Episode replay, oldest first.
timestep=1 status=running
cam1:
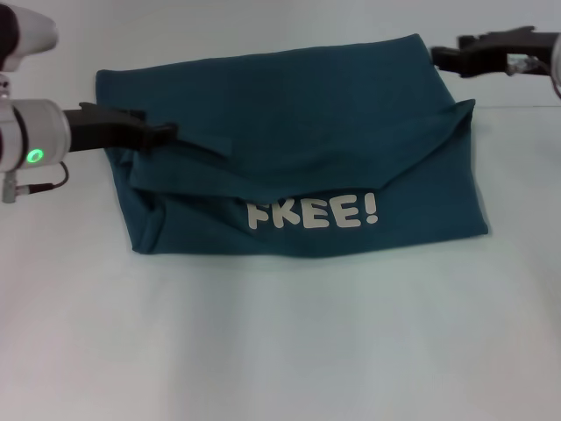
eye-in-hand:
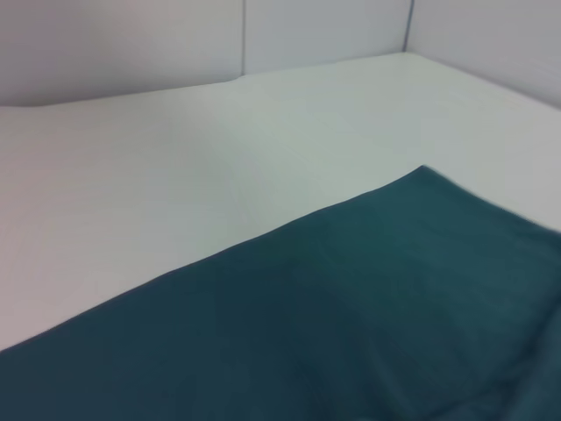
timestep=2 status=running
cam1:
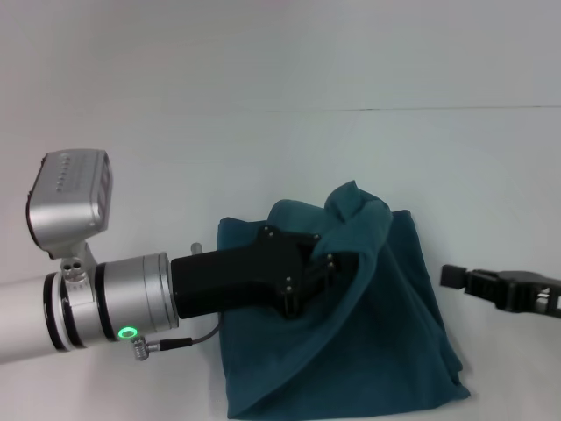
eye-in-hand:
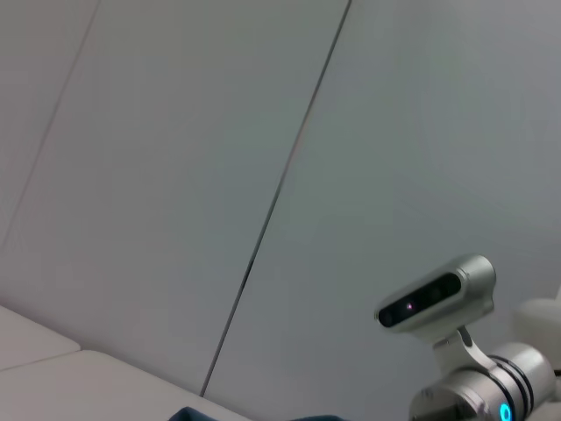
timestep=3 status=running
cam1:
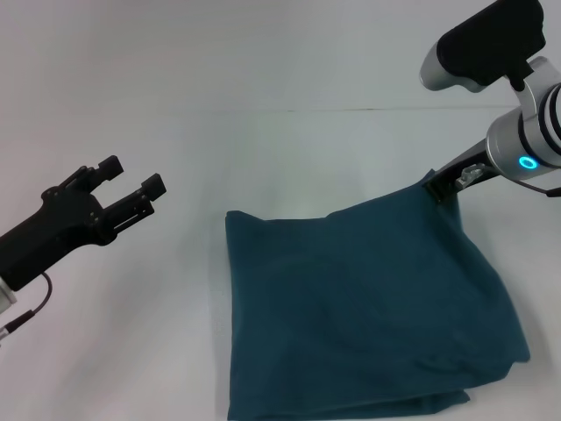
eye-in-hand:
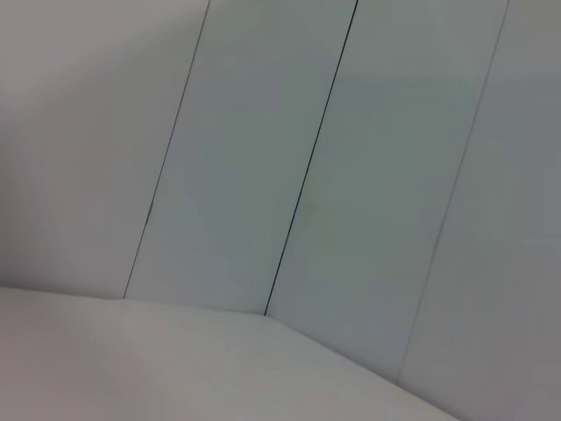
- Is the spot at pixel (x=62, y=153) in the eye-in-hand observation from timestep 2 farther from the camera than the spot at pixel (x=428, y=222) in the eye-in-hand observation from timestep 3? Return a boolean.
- False
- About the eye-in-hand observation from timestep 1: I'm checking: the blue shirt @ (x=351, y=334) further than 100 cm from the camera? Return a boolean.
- False
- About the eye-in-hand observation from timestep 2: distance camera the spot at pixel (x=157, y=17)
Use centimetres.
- ~83.0 cm
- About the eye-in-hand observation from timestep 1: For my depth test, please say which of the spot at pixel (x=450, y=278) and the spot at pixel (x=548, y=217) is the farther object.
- The spot at pixel (x=548, y=217)
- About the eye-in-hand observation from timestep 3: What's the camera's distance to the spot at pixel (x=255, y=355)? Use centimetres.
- ~91.9 cm
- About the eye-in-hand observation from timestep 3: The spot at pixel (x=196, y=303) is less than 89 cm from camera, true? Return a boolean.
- False
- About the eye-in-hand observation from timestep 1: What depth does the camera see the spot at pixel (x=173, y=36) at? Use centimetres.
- ~81.7 cm
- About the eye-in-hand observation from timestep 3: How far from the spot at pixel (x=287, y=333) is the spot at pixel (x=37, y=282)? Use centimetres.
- ~52.8 cm
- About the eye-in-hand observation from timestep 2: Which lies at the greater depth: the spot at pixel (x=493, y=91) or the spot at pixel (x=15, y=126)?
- The spot at pixel (x=15, y=126)
